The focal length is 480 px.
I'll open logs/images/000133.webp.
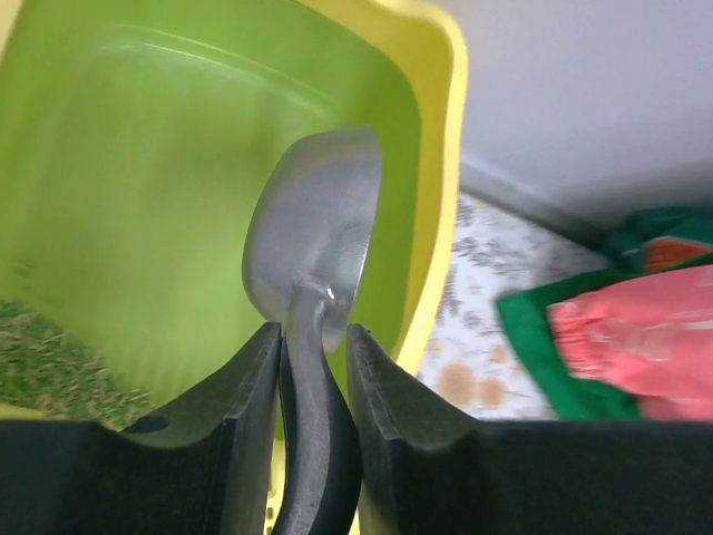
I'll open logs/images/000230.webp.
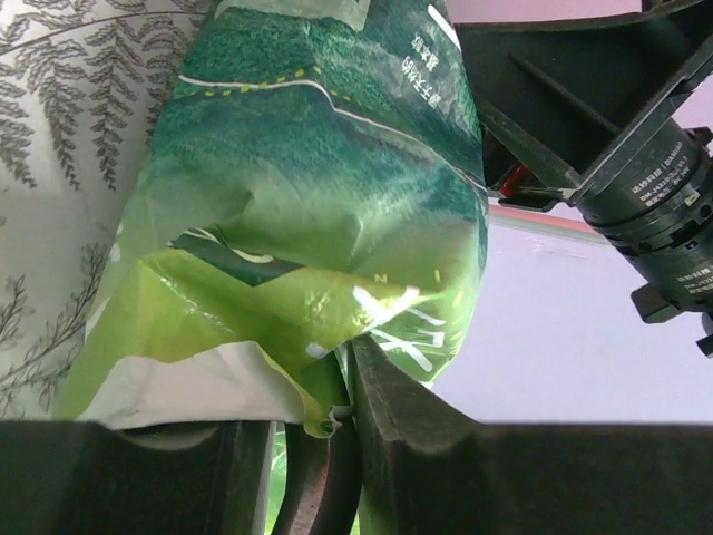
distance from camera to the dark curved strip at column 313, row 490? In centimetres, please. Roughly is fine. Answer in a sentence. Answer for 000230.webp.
In camera coordinates, the dark curved strip at column 313, row 490 has a depth of 9 cm.
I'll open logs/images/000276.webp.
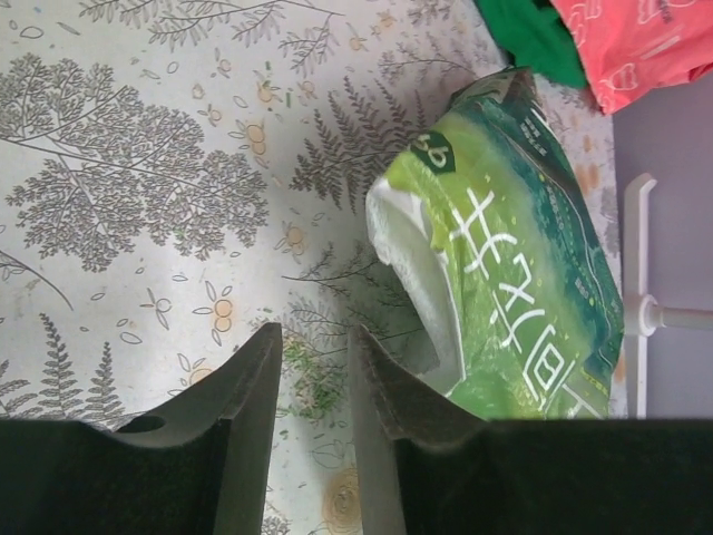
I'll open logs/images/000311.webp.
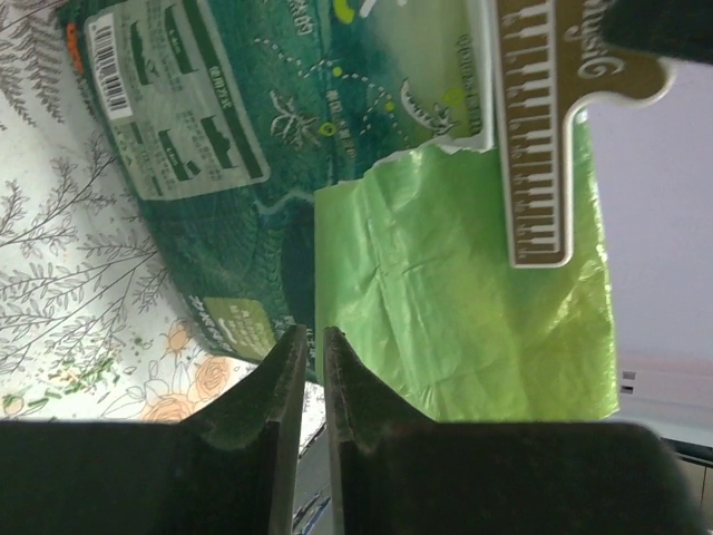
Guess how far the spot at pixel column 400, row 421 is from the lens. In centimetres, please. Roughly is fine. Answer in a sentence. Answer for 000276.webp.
The spot at pixel column 400, row 421 sits 8 cm from the camera.
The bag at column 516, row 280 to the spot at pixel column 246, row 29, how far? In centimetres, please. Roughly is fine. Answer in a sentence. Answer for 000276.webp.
The actual distance between the bag at column 516, row 280 and the spot at pixel column 246, row 29 is close to 20 cm.
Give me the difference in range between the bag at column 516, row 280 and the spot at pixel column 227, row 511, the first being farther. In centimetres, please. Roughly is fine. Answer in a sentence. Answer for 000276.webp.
The difference in camera distance, the bag at column 516, row 280 minus the spot at pixel column 227, row 511, is 19 cm.
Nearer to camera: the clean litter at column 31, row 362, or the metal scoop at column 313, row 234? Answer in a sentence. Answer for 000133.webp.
In the comparison between the clean litter at column 31, row 362 and the metal scoop at column 313, row 234, the closer to the camera is the metal scoop.
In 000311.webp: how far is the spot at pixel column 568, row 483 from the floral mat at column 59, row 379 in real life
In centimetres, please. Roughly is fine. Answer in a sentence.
The 3D distance between the floral mat at column 59, row 379 and the spot at pixel column 568, row 483 comes to 25 cm.
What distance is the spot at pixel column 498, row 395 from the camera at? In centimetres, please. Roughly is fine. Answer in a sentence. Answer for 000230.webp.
The estimated depth of the spot at pixel column 498, row 395 from the camera is 71 cm.
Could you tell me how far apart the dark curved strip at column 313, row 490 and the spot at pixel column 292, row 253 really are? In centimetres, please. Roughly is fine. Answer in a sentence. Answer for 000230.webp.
The real-world distance between the dark curved strip at column 313, row 490 and the spot at pixel column 292, row 253 is approximately 5 cm.
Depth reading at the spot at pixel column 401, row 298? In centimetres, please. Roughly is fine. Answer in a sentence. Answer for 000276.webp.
The distance from the camera to the spot at pixel column 401, row 298 is 34 cm.
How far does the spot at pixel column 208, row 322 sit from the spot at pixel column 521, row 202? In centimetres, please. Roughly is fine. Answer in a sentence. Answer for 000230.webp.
The Euclidean distance from the spot at pixel column 521, row 202 to the spot at pixel column 208, row 322 measures 20 cm.
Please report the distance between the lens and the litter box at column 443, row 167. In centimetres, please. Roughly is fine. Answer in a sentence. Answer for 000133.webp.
From the lens, the litter box at column 443, row 167 is about 30 cm away.
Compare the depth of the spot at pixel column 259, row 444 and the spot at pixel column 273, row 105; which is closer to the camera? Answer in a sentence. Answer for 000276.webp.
Measured from the camera, the closer of the spot at pixel column 259, row 444 and the spot at pixel column 273, row 105 is the spot at pixel column 259, row 444.
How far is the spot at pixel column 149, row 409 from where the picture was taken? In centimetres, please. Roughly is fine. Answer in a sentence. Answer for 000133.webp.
From the lens, the spot at pixel column 149, row 409 is about 31 cm away.
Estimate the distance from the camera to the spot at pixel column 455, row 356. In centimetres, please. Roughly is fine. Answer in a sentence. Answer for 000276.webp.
The camera is separated from the spot at pixel column 455, row 356 by 24 cm.
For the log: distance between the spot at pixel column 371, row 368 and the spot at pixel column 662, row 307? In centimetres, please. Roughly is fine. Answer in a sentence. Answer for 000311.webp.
distance from the spot at pixel column 371, row 368 to the spot at pixel column 662, row 307 is roughly 63 cm
